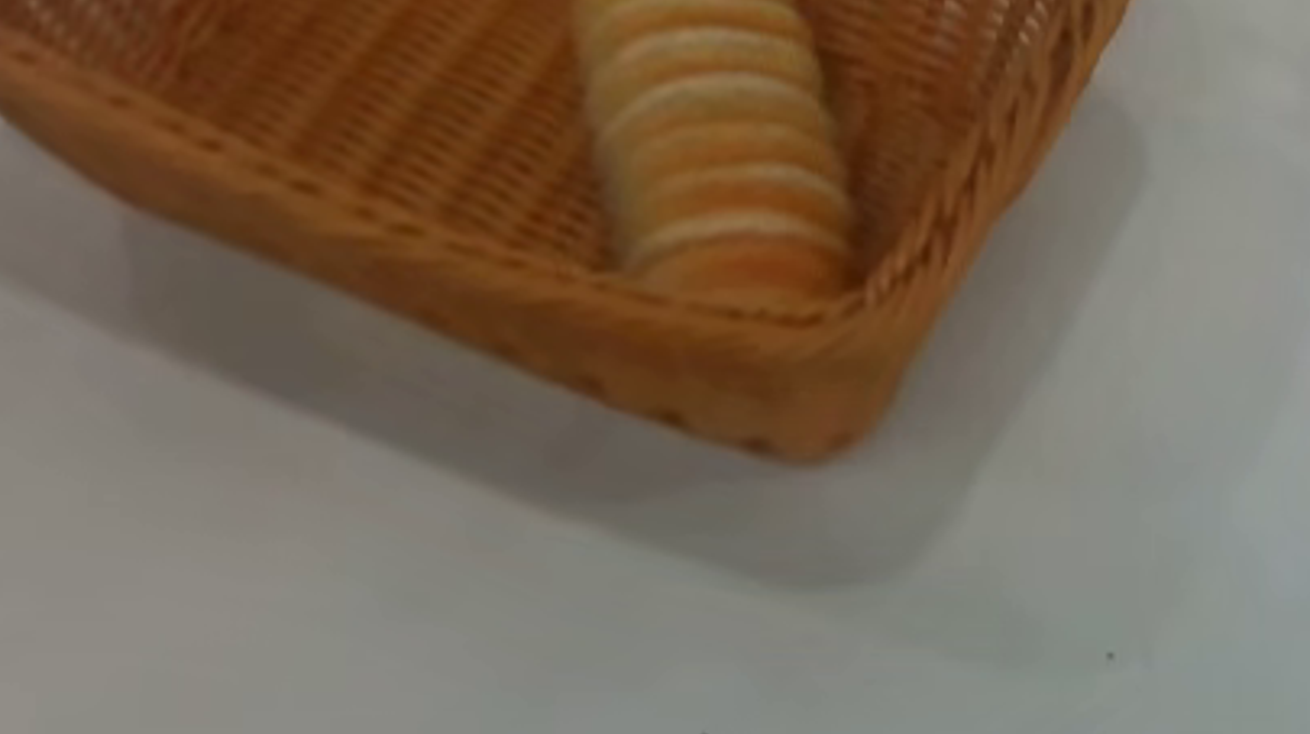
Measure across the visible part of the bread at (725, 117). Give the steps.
Actual size ~ 6.1 cm
Opposite edges: (593, 144), (822, 98)
Apparent size = sqrt((822 - 593)**2 + (144 - 98)**2) = 234 px
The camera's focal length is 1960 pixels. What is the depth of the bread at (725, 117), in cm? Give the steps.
Depth = focal length * actual size / apparent size = 1960 * 6.1 / 234 = 51.1 cm
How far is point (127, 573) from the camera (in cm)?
49.2
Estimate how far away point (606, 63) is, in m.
0.53
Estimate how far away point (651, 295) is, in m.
0.43
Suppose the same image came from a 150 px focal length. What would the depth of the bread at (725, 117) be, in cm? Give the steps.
Depth = focal length * actual size / apparent size = 150 * 6.1 / 234 = 3.9 cm
